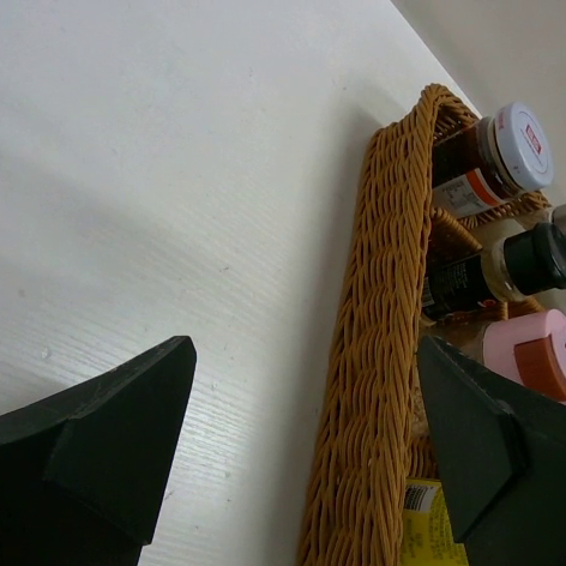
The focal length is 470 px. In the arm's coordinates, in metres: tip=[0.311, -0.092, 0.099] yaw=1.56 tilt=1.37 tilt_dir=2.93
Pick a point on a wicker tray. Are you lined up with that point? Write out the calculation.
Wicker tray: pixel (366, 455)
Spot straight below the gripper: (171, 389)
Offset right in the image ~ 0.080 m
Offset up in the image ~ -0.026 m
Image right, in the arm's axes = (cos(yaw), sin(yaw)) = (cos(1.56), sin(1.56)) = (0.011, 1.000)
Image up, in the arm's axes = (-sin(yaw), cos(yaw)) = (-1.000, 0.011)
Move = offset right * image right + offset up * image up = 0.080 * (0.011, 1.000) + (-0.026) * (-1.000, 0.011) = (0.027, 0.080) m
Goal = tip + move = (0.311, -0.092) + (0.027, 0.080) = (0.338, -0.012) m
Distance to move = sqrt(0.027**2 + 0.080**2) = 0.084 m
Lined up (within 0.02 m)? 0.084 >= 0.02, so no
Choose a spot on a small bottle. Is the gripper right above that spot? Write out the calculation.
Small bottle: pixel (497, 161)
Spot straight below the gripper: (171, 389)
Offset right in the image ~ 0.160 m
Offset up in the image ~ 0.158 m
Image right, in the arm's axes = (cos(yaw), sin(yaw)) = (cos(1.56), sin(1.56)) = (0.011, 1.000)
Image up, in the arm's axes = (-sin(yaw), cos(yaw)) = (-1.000, 0.011)
Move = offset right * image right + offset up * image up = 0.160 * (0.011, 1.000) + 0.158 * (-1.000, 0.011) = (-0.156, 0.162) m
Goal = tip + move = (0.311, -0.092) + (-0.156, 0.162) = (0.155, 0.070) m
Distance to move = sqrt((-0.156)**2 + 0.162**2) = 0.225 m
Lined up (within 0.02 m)? 0.225 >= 0.02, so no
